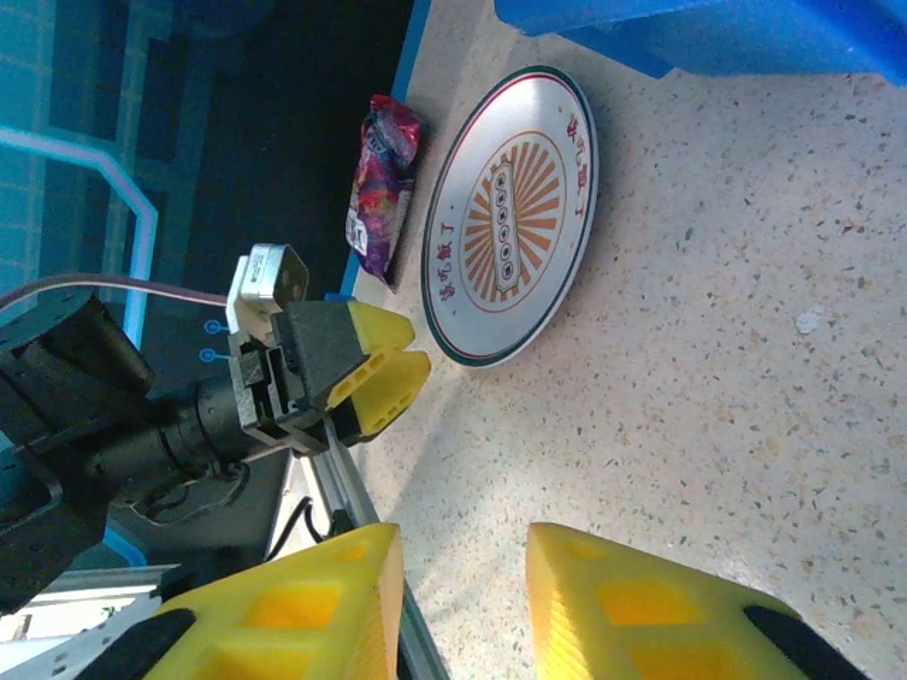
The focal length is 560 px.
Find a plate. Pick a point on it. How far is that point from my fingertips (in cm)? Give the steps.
Where the fingertips would meet: pixel (463, 551), depth: about 9.3 cm
Plate: pixel (512, 208), depth: about 34.1 cm
Ahead = object depth - fingertip depth = 34.1 - 9.3 = 24.8 cm
Right of the fingertips: about 3.3 cm
Down from the fingertips: about -11.9 cm
Distance = sqrt(ahead^2 + right^2 + down^2) = sqrt(24.8^2 + 3.3^2 + (-11.9)^2) = 27.7 cm
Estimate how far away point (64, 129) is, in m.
0.503
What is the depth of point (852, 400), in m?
0.171
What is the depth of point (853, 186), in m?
0.178
